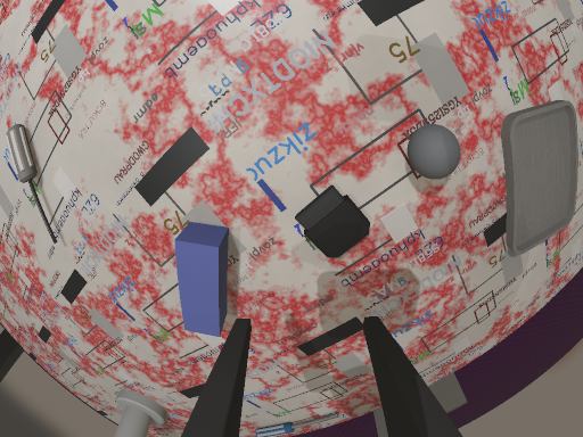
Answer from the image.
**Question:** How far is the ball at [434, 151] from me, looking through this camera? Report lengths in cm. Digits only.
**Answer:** 13

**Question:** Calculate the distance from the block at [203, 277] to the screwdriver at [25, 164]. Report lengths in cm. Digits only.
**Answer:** 20

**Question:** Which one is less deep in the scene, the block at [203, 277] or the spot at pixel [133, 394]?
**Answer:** block at [203, 277]

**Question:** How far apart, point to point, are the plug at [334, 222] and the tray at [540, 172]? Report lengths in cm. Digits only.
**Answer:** 20

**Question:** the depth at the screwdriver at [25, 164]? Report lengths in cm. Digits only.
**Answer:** 15

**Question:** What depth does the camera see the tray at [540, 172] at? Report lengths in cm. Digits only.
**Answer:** 16

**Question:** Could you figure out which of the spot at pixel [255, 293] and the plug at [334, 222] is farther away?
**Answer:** spot at pixel [255, 293]

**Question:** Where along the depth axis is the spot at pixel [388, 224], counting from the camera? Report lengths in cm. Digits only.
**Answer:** 18

